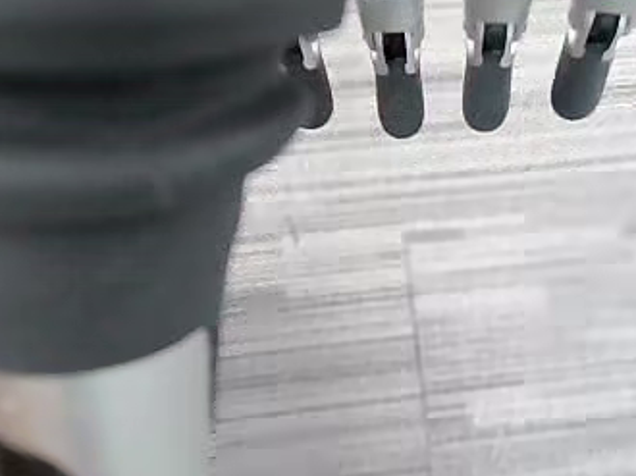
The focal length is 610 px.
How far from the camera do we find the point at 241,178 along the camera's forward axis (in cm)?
7.0

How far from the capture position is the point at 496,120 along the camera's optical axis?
0.638 ft

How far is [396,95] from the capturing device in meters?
0.18

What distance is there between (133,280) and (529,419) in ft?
1.69

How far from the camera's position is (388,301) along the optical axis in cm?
56.3

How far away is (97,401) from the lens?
2.83 inches

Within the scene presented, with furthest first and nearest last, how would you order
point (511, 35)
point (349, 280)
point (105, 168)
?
point (349, 280), point (511, 35), point (105, 168)

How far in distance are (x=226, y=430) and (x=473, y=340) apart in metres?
0.23

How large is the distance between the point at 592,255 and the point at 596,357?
0.10 m

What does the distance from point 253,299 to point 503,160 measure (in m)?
0.29

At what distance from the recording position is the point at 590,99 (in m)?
0.17

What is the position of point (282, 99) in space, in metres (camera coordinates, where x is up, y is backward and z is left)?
(0.015, -0.071, 0.004)

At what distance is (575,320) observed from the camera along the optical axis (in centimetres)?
54.5

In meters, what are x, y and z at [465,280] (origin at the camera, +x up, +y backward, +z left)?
(-0.040, -0.568, -0.141)

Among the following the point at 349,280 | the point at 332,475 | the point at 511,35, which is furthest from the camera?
the point at 349,280

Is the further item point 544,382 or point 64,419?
point 544,382

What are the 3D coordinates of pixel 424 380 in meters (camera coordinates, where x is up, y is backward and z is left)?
(-0.128, -0.530, -0.096)

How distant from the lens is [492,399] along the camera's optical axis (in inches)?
20.48

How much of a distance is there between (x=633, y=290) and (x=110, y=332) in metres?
0.58

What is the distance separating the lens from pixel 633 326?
539 millimetres

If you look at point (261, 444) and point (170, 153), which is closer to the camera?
point (170, 153)

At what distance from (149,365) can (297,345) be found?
48.6 centimetres

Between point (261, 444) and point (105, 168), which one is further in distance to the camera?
point (261, 444)
